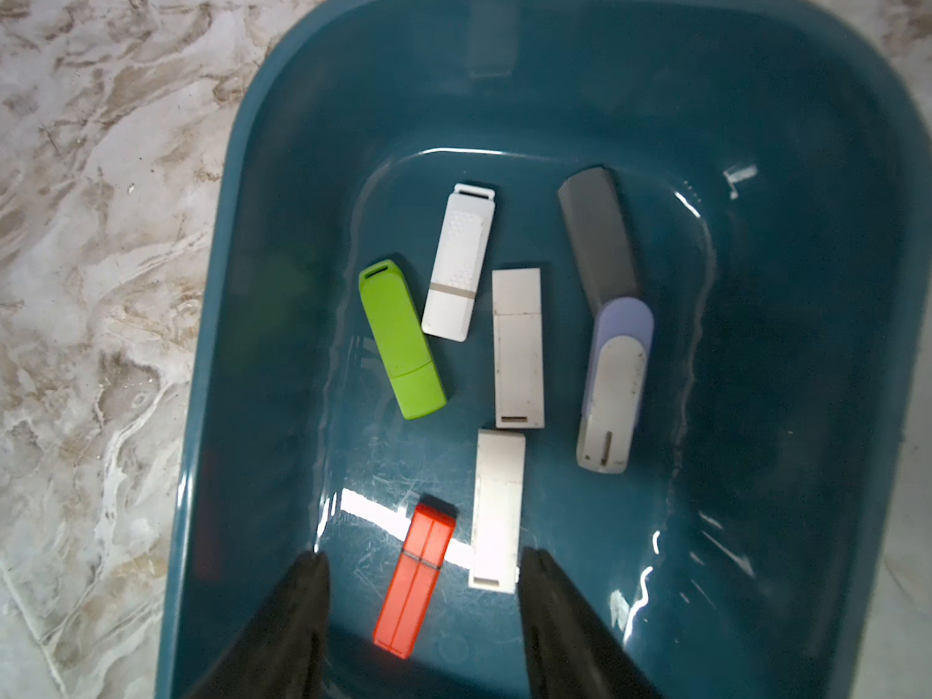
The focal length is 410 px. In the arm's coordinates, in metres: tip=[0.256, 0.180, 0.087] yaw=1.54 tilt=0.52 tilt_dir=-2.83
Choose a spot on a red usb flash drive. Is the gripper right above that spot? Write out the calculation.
Red usb flash drive: pixel (432, 527)
Going straight down, the gripper lands at: (461, 477)
Gap right in the image ≈ -0.012 m
Gap up in the image ≈ -0.016 m
Image right, in the arm's axes = (cos(yaw), sin(yaw)) = (cos(1.54), sin(1.54)) = (0.031, 1.000)
Image up, in the arm's axes = (-sin(yaw), cos(yaw)) = (-1.000, 0.031)
Move = gap right * image right + gap up * image up = -0.012 * (0.031, 1.000) + (-0.016) * (-1.000, 0.031) = (0.016, -0.012) m
Target = tip + move = (0.256, 0.180) + (0.016, -0.012) = (0.272, 0.168) m
Length of the move = sqrt(0.016^2 + (-0.012)^2) = 0.02000 m
Lined up (within 0.02 m)? 0.02000 >= 0.02, so no
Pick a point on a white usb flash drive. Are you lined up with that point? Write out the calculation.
White usb flash drive: pixel (469, 212)
Going straight down, the gripper lands at: (461, 477)
Gap right in the image ≈ 0.003 m
Gap up in the image ≈ 0.096 m
Image right, in the arm's axes = (cos(yaw), sin(yaw)) = (cos(1.54), sin(1.54)) = (0.031, 1.000)
Image up, in the arm's axes = (-sin(yaw), cos(yaw)) = (-1.000, 0.031)
Move = gap right * image right + gap up * image up = 0.003 * (0.031, 1.000) + 0.096 * (-1.000, 0.031) = (-0.096, 0.006) m
Target = tip + move = (0.256, 0.180) + (-0.096, 0.006) = (0.160, 0.186) m
Length of the move = sqrt((-0.096)^2 + 0.006^2) = 0.096 m
Lined up (within 0.02 m)? 0.096 >= 0.02, so no
